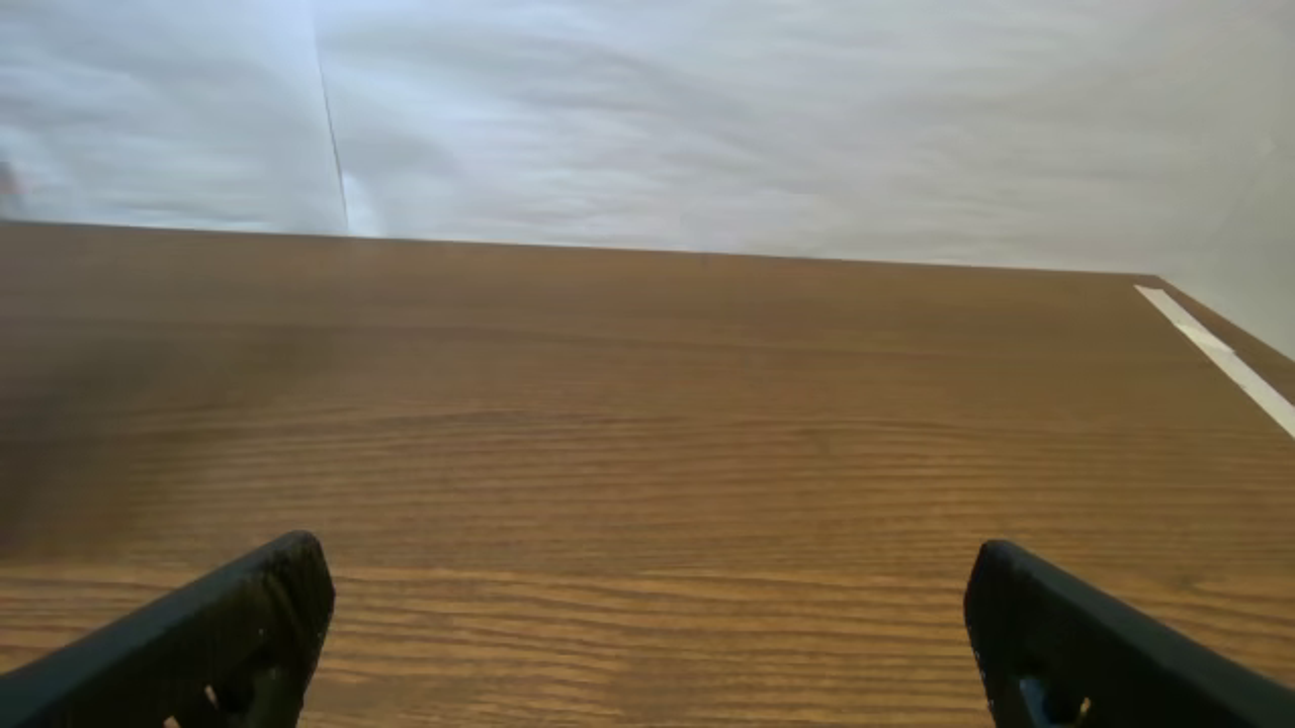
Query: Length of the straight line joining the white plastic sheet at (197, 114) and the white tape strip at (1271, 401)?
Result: 87.0 centimeters.
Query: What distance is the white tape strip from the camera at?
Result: 48.3 centimeters.
